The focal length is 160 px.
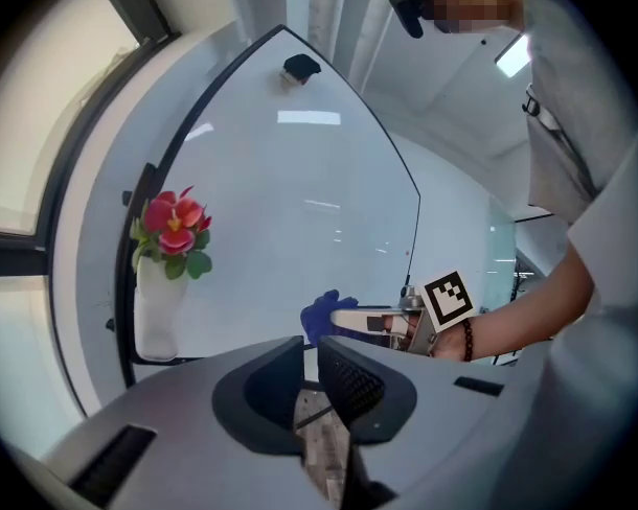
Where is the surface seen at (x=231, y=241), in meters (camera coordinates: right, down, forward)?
(-0.158, -0.024, 0.263)

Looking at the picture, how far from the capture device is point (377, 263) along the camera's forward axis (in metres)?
0.64

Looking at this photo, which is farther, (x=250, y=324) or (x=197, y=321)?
(x=250, y=324)

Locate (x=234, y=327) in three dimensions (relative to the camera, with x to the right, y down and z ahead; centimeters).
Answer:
(-17.2, 14.9, 28.1)

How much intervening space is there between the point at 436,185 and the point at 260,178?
1753mm

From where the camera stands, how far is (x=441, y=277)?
167 mm

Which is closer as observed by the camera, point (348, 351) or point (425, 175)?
point (348, 351)

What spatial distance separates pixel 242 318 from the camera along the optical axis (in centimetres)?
29.1

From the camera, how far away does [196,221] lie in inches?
5.31

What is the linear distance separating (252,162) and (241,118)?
95mm

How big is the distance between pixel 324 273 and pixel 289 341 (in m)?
0.35

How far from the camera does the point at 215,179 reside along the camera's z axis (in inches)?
8.97

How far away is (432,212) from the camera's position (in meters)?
1.29

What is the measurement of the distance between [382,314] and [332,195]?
0.33 metres

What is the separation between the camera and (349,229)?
0.49 meters

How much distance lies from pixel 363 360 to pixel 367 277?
56.4cm

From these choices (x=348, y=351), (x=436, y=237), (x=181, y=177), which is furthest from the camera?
(x=436, y=237)

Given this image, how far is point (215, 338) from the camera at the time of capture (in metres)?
0.26

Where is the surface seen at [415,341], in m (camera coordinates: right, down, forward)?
(0.124, 0.109, 0.168)

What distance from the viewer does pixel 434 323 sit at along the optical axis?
0.15 metres

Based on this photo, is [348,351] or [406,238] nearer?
[348,351]

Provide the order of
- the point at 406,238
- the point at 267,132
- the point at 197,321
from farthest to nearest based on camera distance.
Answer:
the point at 406,238
the point at 267,132
the point at 197,321

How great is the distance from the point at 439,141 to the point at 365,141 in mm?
2098
